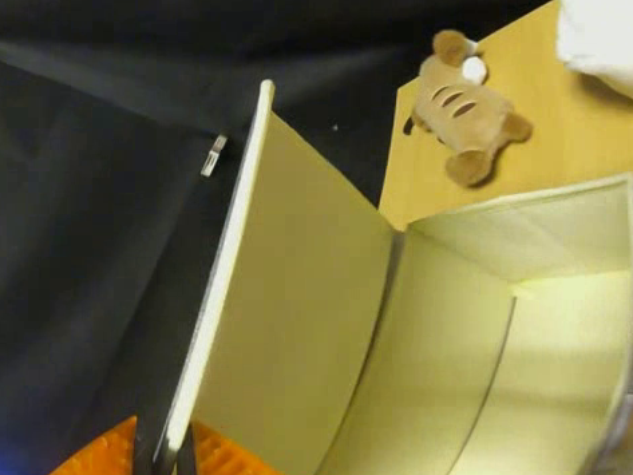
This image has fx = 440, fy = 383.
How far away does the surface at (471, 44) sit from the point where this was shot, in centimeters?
Maybe 54.2 centimeters.
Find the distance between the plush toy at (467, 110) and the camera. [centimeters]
It's about 48.9 centimeters away.
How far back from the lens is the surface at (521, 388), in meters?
Looks like 0.345 meters.
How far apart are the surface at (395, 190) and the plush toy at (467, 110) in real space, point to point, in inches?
9.5 inches
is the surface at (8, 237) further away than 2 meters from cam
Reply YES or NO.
NO
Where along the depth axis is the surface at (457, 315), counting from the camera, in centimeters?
Maybe 34.2 centimeters.
